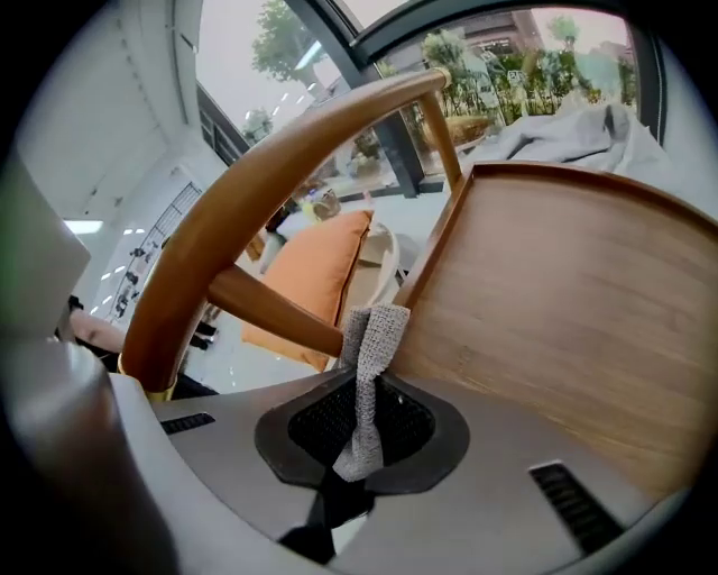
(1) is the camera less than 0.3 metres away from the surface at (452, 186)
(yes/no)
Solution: yes
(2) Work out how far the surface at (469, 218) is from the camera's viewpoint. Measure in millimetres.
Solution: 150 millimetres
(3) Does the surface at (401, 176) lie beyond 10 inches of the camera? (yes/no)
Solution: yes
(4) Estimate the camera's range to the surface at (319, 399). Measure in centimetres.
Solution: 6.7 centimetres
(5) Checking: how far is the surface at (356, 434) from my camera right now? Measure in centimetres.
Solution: 8.9 centimetres
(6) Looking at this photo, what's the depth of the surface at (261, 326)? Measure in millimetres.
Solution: 72 millimetres
